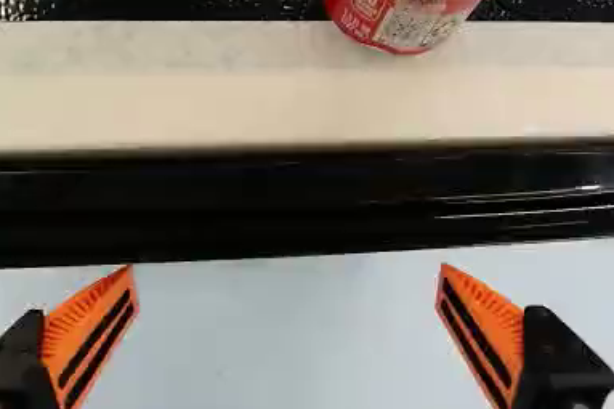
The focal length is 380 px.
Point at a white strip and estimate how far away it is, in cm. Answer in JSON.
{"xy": [23, 87], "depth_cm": 13.9}
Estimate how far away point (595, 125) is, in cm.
15.4
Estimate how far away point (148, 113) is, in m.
0.140
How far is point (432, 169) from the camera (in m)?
0.158
